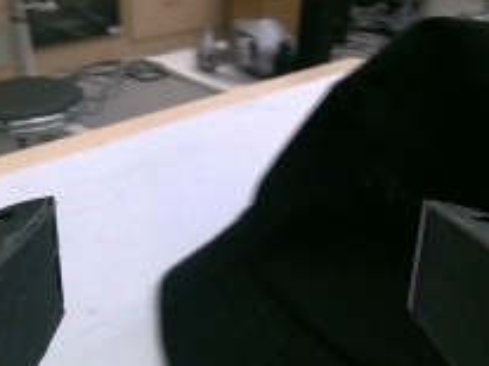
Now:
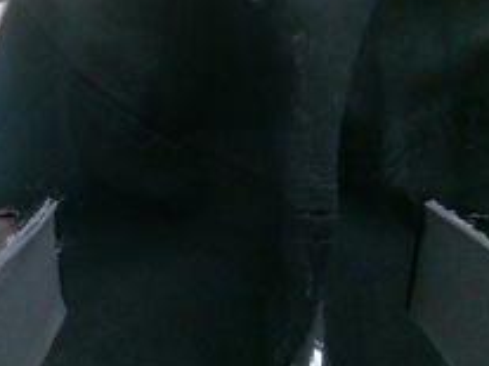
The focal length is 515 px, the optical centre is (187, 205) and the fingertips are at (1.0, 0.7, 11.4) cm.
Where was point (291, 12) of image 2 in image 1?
out of view
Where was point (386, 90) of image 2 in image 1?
out of view
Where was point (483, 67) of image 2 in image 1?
out of view
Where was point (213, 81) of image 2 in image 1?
[464, 150]
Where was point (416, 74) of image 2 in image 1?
out of view
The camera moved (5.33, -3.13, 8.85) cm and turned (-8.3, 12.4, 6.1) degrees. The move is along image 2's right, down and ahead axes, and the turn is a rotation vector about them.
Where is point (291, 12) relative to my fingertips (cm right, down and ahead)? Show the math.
Match in image 1: out of view, so can't triangulate
Depth by eye: about 10.8 cm
Right of the camera = (x - centre x) * depth / focal length = (291 - 187) * 10.8 / 515 = 2.2 cm
Down from the camera = (y - centre y) * depth / focal length = (12 - 205) * 10.8 / 515 = -4.0 cm
From the fingertips = (right, down, depth) - fingertips = (2.2, -4.0, 10.8) - (1.0, 0.7, 11.4) = (1.2, -4.7, -0.6) cm
Between the fingers? no
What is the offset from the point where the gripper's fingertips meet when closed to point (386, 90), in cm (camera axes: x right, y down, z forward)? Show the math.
Match in image 1: out of view, so can't triangulate
Depth by eye: about 12.9 cm
Right of the camera = (x - centre x) * depth / focal length = (386 - 187) * 12.9 / 515 = 5.0 cm
Down from the camera = (y - centre y) * depth / focal length = (90 - 205) * 12.9 / 515 = -2.9 cm
From the fingertips = (right, down, depth) - fingertips = (5.0, -2.9, 12.9) - (1.0, 0.7, 11.4) = (4.0, -3.6, 1.5) cm
Between the fingers? no
